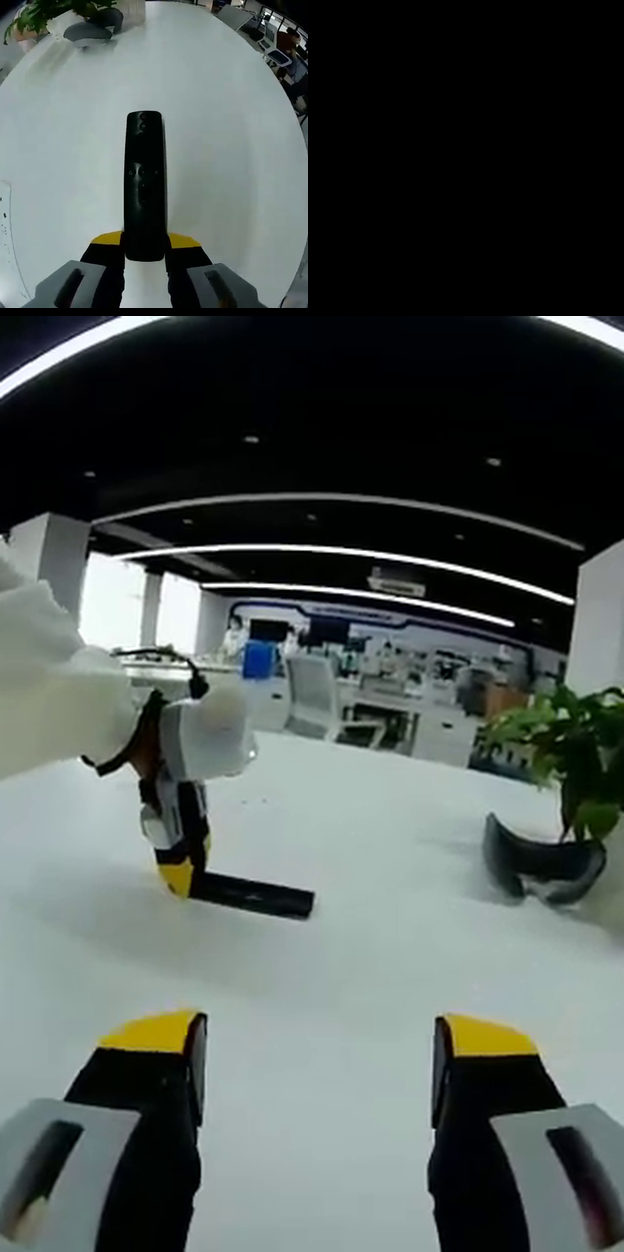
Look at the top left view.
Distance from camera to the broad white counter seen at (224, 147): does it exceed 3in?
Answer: yes
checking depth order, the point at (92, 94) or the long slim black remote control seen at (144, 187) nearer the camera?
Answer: long slim black remote control seen at (144, 187)
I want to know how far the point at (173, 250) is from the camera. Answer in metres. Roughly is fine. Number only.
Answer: 0.07
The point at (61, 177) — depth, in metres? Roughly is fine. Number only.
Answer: 0.14
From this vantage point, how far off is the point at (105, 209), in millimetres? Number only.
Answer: 128
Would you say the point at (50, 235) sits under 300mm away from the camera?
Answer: yes
